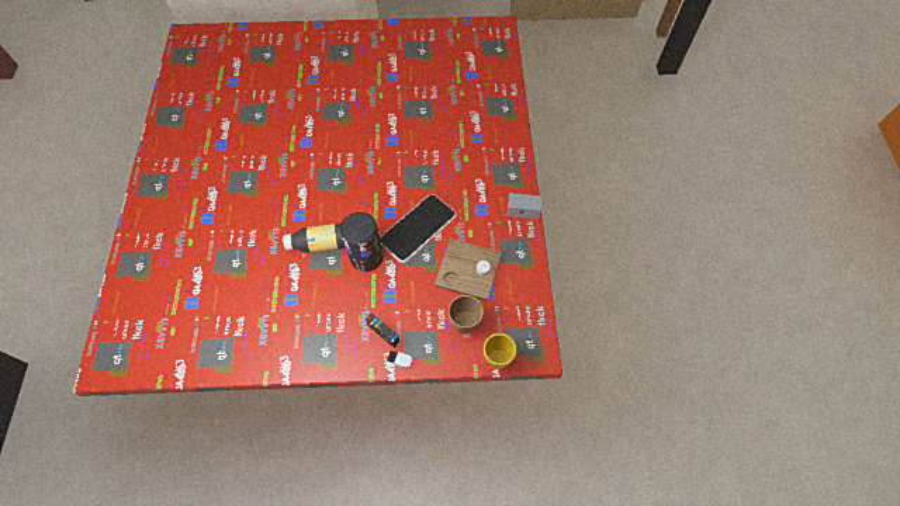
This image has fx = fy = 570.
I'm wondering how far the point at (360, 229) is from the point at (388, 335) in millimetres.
193 millimetres
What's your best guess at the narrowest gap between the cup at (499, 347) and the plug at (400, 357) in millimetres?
128 millimetres
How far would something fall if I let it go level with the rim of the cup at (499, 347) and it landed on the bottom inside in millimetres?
54 millimetres
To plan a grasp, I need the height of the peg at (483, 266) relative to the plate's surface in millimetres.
14 millimetres
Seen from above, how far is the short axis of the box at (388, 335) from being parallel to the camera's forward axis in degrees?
40°
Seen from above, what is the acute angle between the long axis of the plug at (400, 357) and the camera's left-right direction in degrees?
18°
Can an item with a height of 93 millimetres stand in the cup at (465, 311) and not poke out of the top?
No
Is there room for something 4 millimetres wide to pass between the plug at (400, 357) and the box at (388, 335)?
Yes
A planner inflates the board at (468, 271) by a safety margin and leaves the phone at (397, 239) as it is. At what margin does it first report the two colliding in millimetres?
29 millimetres
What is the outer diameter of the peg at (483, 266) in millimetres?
25 millimetres
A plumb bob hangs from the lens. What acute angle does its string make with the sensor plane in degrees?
62°
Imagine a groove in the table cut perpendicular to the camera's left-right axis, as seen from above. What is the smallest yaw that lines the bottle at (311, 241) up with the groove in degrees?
82°
